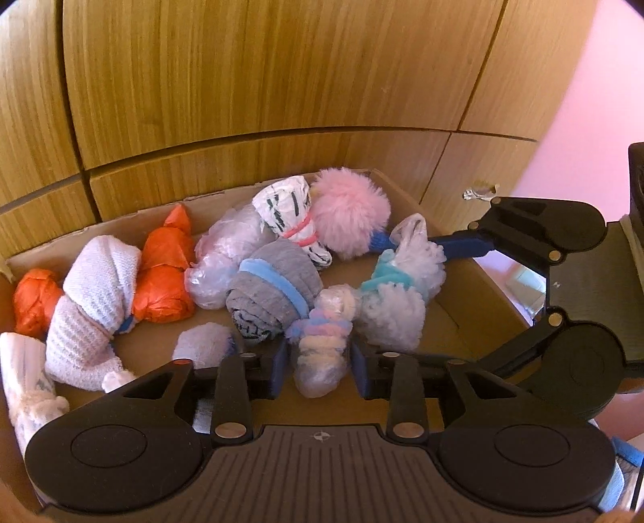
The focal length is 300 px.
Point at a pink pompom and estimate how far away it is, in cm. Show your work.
Position in the image: (349, 207)
Edges: (312, 187), (373, 231)
Apparent span = √((373 - 312)² + (231 - 187)²) = 75 px
True span ≈ 5.0 cm
Depth = focal length · true span / apparent span = 300 · 5.0 / 75 = 20.0 cm
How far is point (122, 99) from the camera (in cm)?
11.3
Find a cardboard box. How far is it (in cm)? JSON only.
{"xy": [470, 318], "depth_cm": 18.5}
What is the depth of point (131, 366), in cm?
13.4
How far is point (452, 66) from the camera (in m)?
0.198
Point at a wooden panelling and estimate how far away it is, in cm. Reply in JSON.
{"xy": [159, 73], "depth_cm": 11.6}
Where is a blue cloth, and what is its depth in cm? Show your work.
Position in the image: (262, 269)
Edges: (244, 259), (309, 309)
Apparent span = √((309 - 244)² + (309 - 259)²) = 82 px
True span ≈ 4.2 cm
Depth = focal length · true span / apparent span = 300 · 4.2 / 82 = 15.4 cm
